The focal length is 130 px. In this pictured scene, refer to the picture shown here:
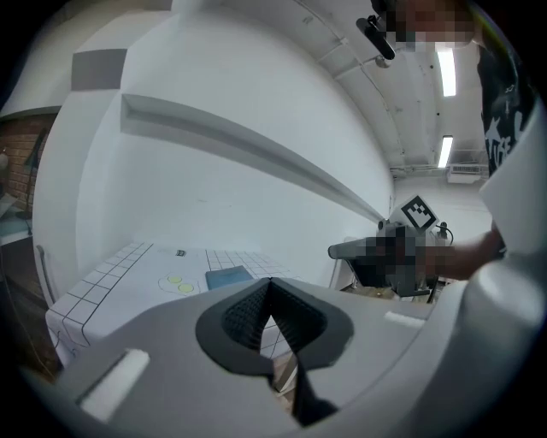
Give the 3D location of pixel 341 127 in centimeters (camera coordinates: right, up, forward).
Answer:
(81.1, 104.6, 122.9)

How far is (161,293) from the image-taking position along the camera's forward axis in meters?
0.253

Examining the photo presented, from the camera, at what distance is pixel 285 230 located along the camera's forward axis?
1.028 metres

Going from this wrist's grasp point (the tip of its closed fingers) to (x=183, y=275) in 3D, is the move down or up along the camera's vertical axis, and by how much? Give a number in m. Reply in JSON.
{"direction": "down", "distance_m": 0.155}

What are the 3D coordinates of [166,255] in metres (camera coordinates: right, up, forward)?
(-0.491, -0.178, 0.486)

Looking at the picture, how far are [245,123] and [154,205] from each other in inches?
26.45

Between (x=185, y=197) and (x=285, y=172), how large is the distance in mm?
732

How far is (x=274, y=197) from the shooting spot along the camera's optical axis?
0.950 metres

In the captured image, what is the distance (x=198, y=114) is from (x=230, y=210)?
1.895ft

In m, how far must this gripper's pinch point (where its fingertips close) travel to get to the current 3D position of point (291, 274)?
0.566

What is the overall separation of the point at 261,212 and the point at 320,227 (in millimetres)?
714

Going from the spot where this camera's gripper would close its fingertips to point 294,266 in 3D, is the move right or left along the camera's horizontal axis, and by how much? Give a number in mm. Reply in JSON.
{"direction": "right", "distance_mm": 194}

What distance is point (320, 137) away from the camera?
99.5 centimetres

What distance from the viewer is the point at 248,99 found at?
61.5cm

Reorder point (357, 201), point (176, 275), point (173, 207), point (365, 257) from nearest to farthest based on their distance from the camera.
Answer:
point (365, 257), point (176, 275), point (173, 207), point (357, 201)

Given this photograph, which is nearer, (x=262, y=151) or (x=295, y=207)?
(x=262, y=151)

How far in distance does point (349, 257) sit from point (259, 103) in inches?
36.79

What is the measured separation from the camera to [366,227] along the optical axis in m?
2.109

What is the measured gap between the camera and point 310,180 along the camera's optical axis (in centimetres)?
115.3

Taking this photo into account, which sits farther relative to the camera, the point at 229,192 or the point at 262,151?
the point at 262,151

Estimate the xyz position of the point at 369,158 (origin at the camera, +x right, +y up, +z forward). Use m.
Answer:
(1.660, 0.995, 1.783)

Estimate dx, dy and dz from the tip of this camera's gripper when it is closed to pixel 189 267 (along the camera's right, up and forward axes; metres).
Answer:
(-0.348, -0.154, 0.346)

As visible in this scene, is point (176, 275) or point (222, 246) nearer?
point (176, 275)

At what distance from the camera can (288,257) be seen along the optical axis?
3.521 feet

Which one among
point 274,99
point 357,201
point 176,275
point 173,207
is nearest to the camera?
point 176,275

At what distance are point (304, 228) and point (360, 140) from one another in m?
1.685

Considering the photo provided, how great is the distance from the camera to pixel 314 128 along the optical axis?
0.956m
